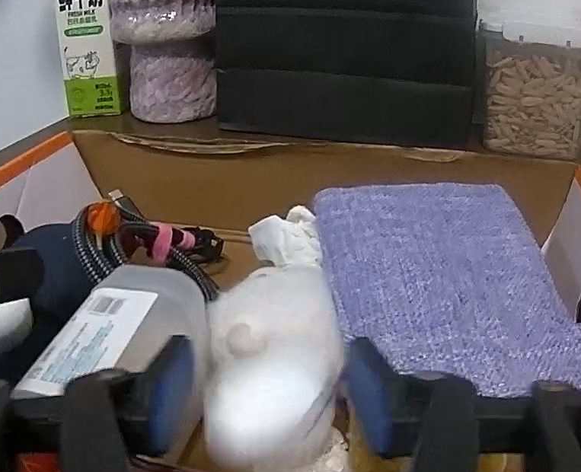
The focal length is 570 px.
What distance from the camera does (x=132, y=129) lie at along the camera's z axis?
61.2 centimetres

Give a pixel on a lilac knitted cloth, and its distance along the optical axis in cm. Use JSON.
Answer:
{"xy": [446, 275], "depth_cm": 21.1}

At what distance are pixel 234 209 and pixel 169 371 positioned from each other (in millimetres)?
257

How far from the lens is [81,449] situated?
70 mm

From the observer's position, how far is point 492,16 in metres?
0.480

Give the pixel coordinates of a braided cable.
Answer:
[111,244]

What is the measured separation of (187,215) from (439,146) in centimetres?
26.1

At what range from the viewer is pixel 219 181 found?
1.164 ft

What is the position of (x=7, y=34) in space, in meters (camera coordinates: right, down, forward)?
(-0.447, -0.317, 0.778)

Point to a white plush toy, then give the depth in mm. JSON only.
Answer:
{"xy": [271, 351], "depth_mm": 209}

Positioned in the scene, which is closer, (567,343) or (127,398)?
(127,398)

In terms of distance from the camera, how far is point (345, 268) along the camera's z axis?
0.714 feet

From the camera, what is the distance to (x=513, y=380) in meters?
0.157

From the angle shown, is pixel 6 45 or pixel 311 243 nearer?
pixel 311 243

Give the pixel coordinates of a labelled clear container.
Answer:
[119,328]

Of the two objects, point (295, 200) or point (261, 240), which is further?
point (295, 200)

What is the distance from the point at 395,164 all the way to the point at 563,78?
25.3 centimetres

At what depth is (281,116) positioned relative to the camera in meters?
0.560

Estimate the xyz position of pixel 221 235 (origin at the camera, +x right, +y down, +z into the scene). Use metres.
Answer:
(-0.045, 0.000, 0.369)

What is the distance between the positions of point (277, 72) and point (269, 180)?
23.4 cm

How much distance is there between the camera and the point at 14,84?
81.8cm
